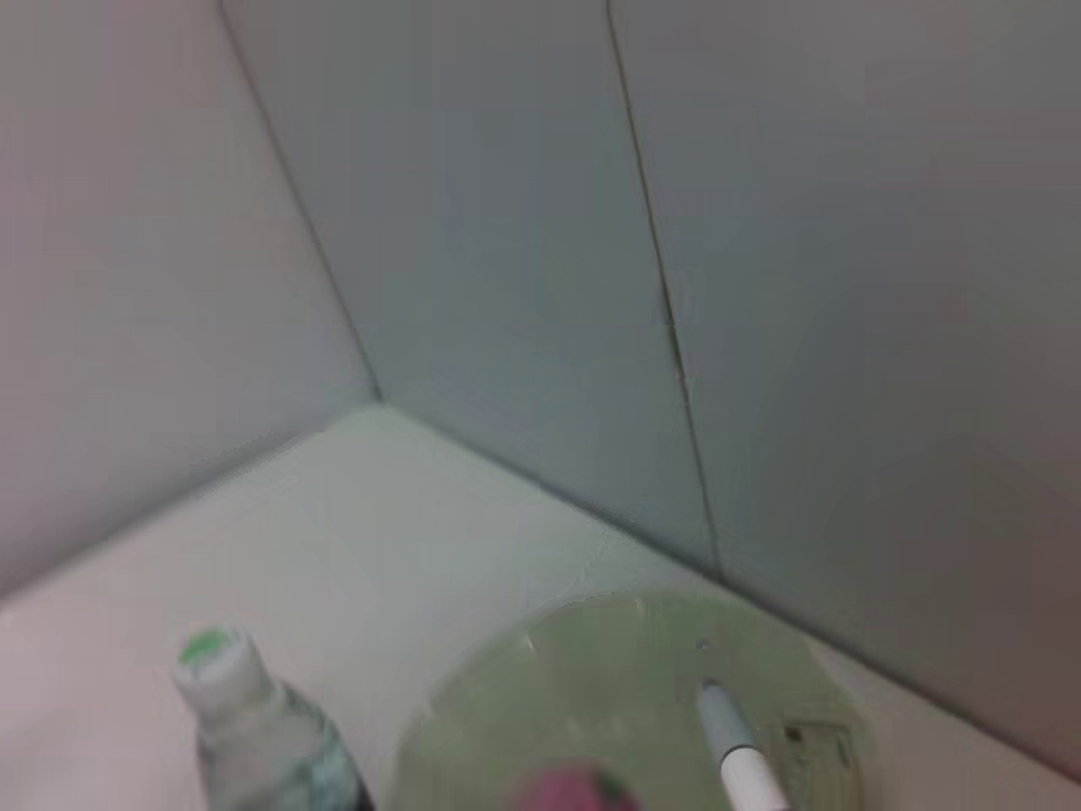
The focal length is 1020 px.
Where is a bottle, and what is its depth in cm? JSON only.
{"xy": [254, 734], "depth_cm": 40.7}
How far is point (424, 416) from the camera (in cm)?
86.2
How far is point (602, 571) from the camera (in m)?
0.653
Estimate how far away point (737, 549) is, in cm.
59.2
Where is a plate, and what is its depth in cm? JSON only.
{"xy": [651, 678], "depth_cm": 53.8}
